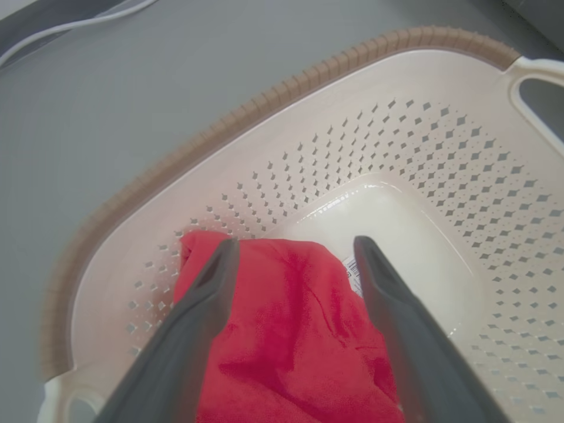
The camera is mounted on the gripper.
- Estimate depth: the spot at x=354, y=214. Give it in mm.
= 285
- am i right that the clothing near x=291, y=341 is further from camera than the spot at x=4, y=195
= no
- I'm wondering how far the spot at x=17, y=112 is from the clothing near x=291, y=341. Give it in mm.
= 422
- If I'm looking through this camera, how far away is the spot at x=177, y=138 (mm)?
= 333
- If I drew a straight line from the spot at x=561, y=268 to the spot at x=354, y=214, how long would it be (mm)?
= 161
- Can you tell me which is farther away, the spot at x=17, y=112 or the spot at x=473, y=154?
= spot at x=17, y=112
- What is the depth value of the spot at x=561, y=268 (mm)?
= 168
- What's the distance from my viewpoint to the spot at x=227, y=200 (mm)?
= 201
